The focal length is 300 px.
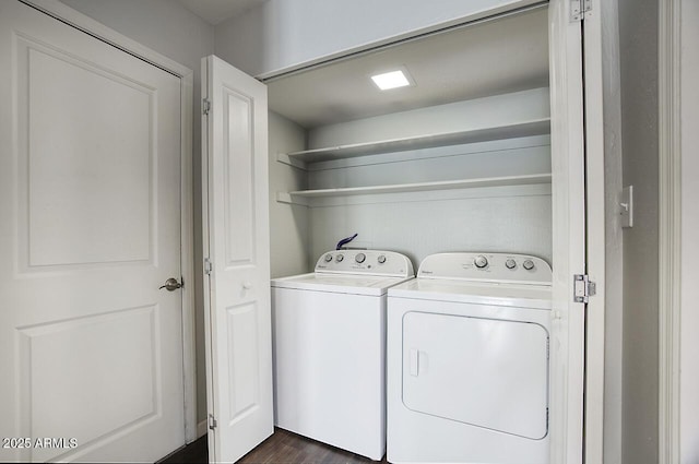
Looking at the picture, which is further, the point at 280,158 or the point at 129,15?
the point at 280,158

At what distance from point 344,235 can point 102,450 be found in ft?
6.44

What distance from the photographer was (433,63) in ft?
5.92

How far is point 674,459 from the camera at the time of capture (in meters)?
0.75

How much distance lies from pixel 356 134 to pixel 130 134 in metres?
1.69

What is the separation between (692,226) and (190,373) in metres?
2.18

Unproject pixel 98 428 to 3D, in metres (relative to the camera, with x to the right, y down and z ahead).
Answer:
(-1.14, 0.89, 1.38)

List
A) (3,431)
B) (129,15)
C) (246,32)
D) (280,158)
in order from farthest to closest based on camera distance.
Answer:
(280,158), (246,32), (129,15), (3,431)

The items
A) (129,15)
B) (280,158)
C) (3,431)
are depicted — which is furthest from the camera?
(280,158)

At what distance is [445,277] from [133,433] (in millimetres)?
1950

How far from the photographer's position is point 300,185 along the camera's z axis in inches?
110

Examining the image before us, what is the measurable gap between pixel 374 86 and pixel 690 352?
1.99 m

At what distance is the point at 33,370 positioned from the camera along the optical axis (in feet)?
3.95

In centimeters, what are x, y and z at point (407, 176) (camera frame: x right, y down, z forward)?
(48, -46, 250)

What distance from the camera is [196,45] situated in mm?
1822

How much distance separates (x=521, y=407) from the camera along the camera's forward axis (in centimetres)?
133

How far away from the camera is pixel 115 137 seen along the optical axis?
1.45m

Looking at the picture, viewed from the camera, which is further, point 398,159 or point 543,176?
point 398,159

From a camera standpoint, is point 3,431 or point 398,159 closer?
point 3,431

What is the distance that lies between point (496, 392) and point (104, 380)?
1.80 metres

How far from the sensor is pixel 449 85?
81.1 inches

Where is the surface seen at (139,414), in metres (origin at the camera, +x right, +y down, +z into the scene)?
(-1.06, 0.92, 1.53)

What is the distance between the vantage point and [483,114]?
222cm
